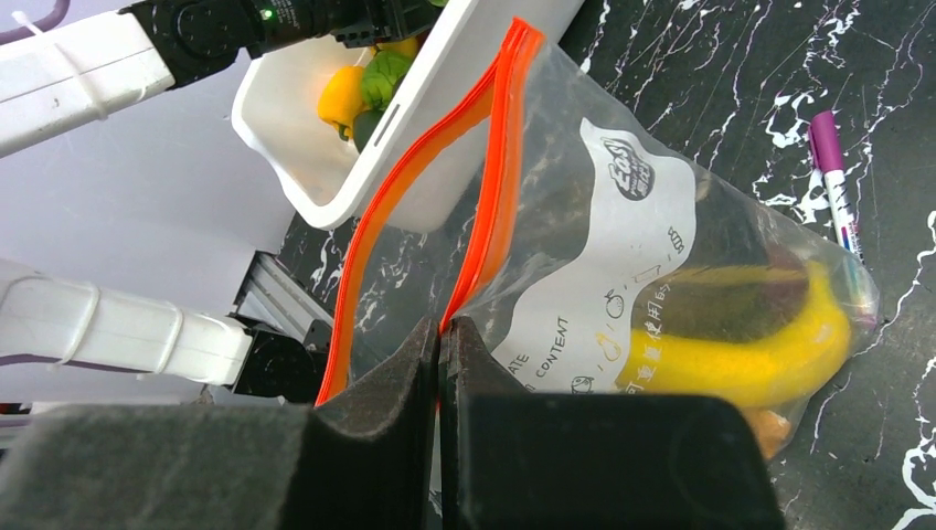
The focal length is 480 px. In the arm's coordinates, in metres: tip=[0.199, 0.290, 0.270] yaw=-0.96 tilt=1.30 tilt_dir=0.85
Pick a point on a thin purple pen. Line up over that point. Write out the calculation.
Thin purple pen: pixel (830, 176)
Going straight down, the gripper lands at: (682, 384)
Offset right in the image ≈ 0.113 m
Offset up in the image ≈ 0.119 m
Image right, in the arm's axes = (cos(yaw), sin(yaw)) = (cos(-0.96), sin(-0.96)) = (0.574, -0.819)
Image up, in the arm's axes = (-sin(yaw), cos(yaw)) = (0.819, 0.574)
Move = offset right × image right + offset up × image up = 0.113 × (0.574, -0.819) + 0.119 × (0.819, 0.574) = (0.162, -0.024) m
New position = tip + move = (0.199, 0.290) + (0.162, -0.024) = (0.361, 0.266) m
Length of the move = √(0.162² + (-0.024)²) = 0.164 m
Already lined up (within 0.02 m)? 0.164 ≥ 0.02, so no
